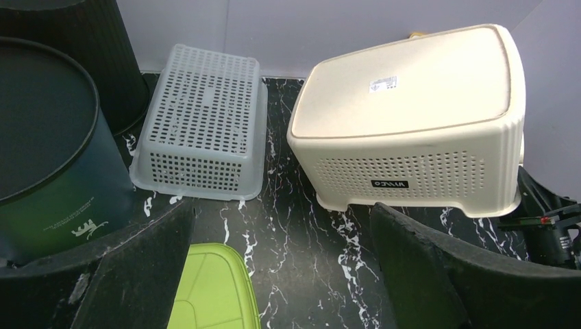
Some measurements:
How far do I shift left or right to line up with the dark round bin at (65, 183)?
Answer: left by 9.6 inches
What is the forward (approach-axis) distance from the jaw tips to the white basket at (199, 159)?
Answer: 10.7 inches
Does the TCP fall short of the dark round bin at (65, 183) after 2 inches along its heading? Return a boolean.
Answer: true
